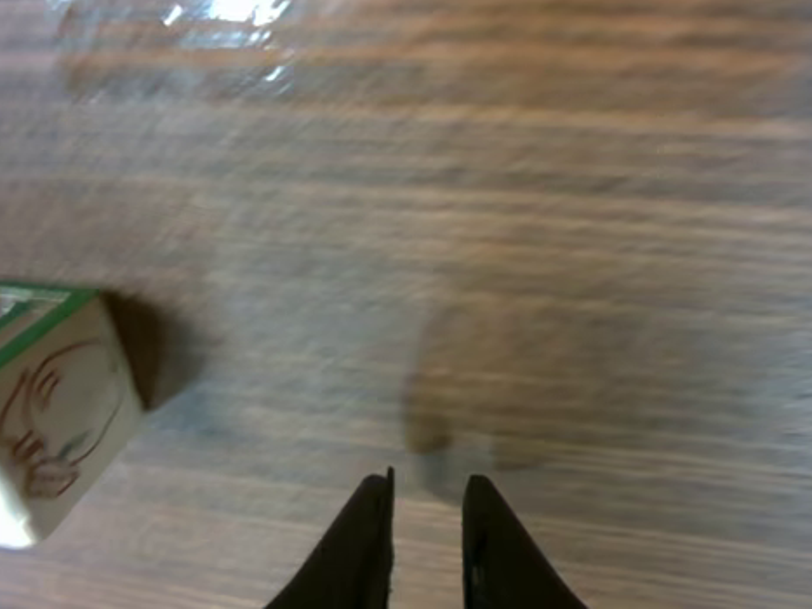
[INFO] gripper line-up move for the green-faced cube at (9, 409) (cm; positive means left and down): (6, -2)
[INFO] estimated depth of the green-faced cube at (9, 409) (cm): 8
